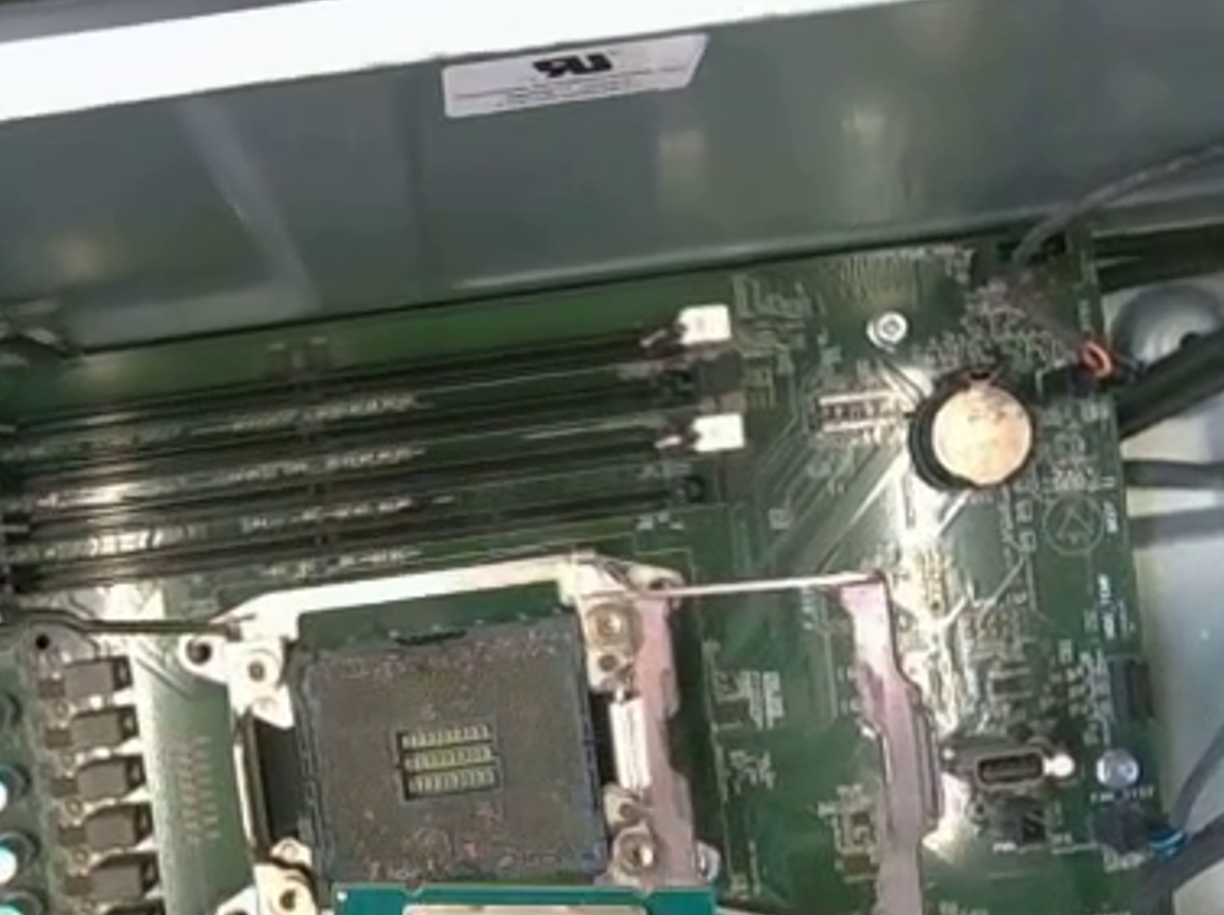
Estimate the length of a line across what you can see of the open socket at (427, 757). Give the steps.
Actual size ≈ 8.6 cm
Edges: (239, 782), (670, 725)
Size in the image = √((670 - 239)² + (782 - 725)²) = 435 px
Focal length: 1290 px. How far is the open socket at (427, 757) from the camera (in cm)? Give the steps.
Depth = focal length × actual size / size in the image = 1290 × 8.6 / 435 = 25.5 cm
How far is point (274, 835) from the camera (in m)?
0.26
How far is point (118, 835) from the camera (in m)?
0.26
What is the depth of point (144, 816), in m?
0.26
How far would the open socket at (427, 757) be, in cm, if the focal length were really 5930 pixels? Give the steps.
Depth = focal length × actual size / size in the image = 5930 × 8.6 / 435 = 117.2 cm
